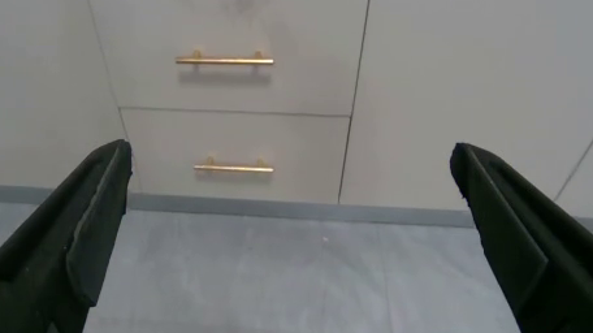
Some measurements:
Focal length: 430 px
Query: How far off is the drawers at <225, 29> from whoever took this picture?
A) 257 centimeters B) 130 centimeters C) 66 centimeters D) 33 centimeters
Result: C
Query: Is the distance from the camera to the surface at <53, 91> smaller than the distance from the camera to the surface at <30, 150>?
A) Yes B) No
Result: A
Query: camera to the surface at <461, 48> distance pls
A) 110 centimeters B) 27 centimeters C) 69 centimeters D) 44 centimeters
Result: C
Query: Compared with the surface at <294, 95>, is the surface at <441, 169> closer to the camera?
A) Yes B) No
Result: B
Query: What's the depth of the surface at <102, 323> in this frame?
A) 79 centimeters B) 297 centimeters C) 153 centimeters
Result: A
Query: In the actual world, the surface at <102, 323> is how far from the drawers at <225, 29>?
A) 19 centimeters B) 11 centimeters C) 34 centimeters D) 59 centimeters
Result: D
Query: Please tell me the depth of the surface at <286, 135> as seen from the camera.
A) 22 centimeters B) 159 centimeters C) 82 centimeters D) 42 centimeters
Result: C
